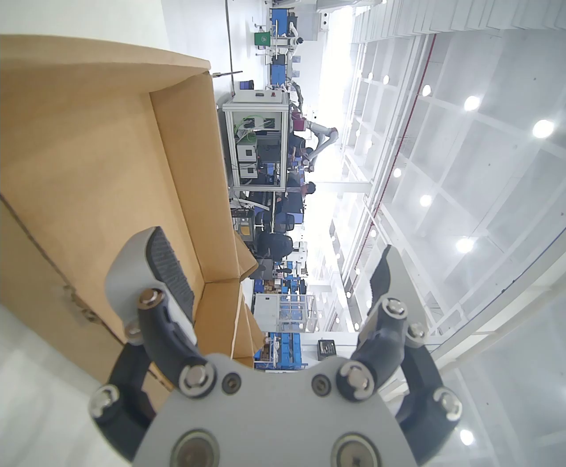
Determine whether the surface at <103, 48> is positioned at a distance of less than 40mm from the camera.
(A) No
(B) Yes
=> A
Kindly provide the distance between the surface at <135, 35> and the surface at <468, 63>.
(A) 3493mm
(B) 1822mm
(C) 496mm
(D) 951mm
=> A
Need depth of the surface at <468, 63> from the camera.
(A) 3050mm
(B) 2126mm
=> B
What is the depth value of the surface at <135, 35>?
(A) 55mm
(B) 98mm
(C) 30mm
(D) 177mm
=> D
